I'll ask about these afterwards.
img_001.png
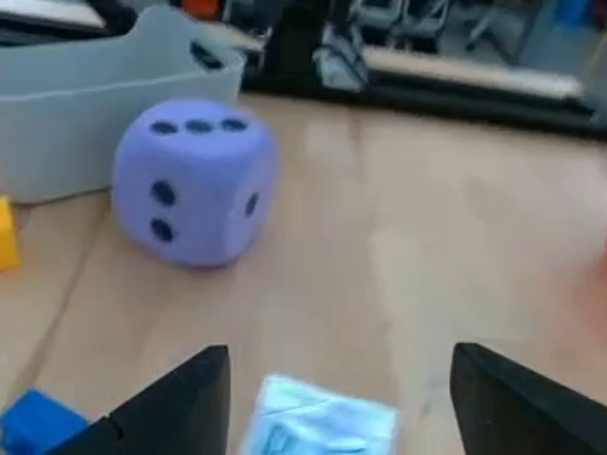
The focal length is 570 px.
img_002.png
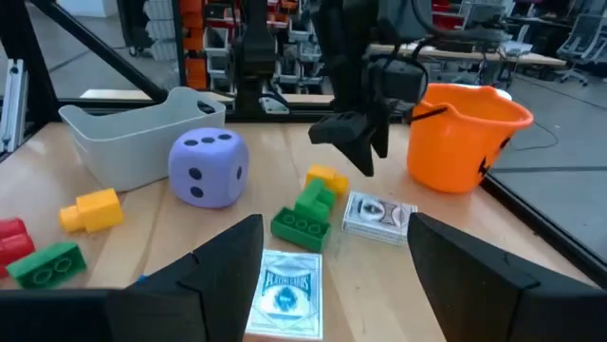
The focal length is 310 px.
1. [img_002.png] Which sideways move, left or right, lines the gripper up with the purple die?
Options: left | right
left
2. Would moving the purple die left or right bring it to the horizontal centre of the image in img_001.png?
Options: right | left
right
